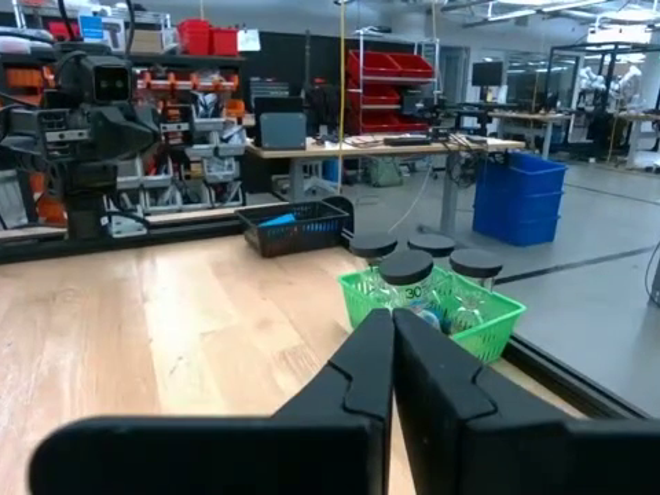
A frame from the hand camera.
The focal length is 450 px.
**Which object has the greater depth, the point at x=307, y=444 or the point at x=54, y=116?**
The point at x=54, y=116, it's more distant.

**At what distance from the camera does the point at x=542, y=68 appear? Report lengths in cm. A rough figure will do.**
Roughly 525 cm.

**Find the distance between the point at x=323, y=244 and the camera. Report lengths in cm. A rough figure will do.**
70 cm from the camera.

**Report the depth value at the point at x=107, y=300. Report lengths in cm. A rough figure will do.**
Around 54 cm.

